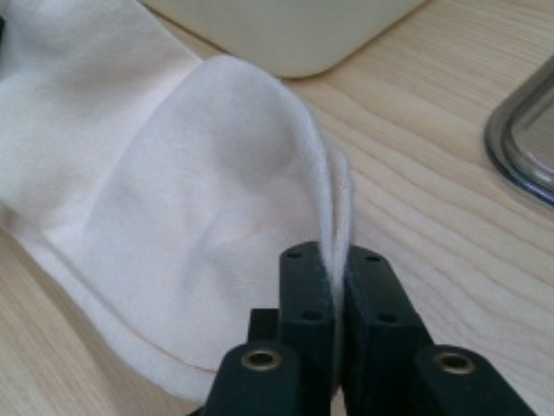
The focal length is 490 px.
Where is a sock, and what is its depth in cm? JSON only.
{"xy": [141, 155], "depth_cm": 15.1}
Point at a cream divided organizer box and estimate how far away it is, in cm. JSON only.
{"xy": [291, 36], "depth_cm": 18.9}
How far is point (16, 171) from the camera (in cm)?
15.3
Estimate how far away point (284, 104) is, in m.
0.125
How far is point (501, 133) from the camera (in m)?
0.180
